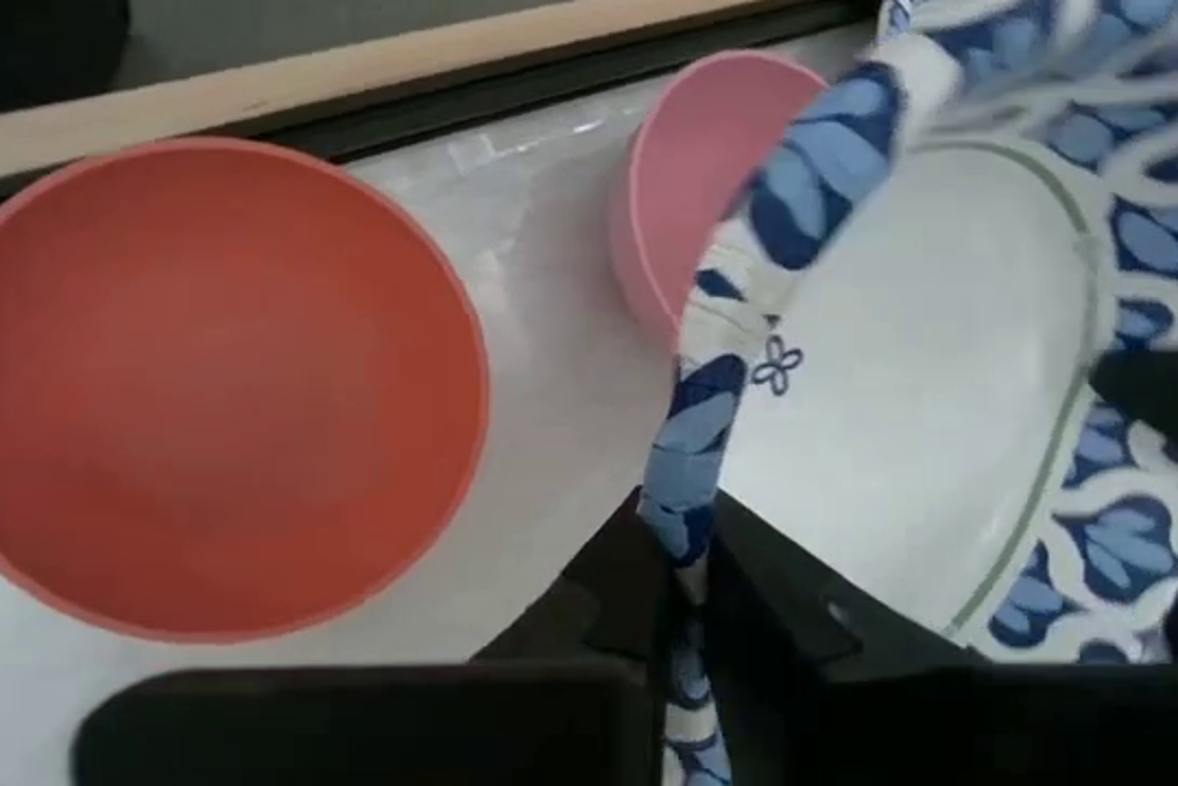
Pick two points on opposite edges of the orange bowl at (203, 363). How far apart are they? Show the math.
Physical size ≈ 14.7 cm
Edge pixels: (201, 140), (201, 640)
Size in the image = 640 - 140 = 500 px
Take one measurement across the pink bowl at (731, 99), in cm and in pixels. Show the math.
Physical size ≈ 12.5 cm
Edge pixels: (625, 292), (762, 53)
Size in the image = √((762 - 625)² + (292 - 53)²) = 275 px
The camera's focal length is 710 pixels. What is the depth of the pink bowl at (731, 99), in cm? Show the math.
Depth = focal length · physical size / size in the image = 710 · 12.5 / 275 = 32.3 cm
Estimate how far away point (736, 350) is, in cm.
8.0
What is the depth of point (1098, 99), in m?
0.126
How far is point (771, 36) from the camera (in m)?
0.405
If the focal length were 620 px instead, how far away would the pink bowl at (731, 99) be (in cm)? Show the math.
Depth = focal length · physical size / size in the image = 620 · 12.5 / 275 = 28.2 cm
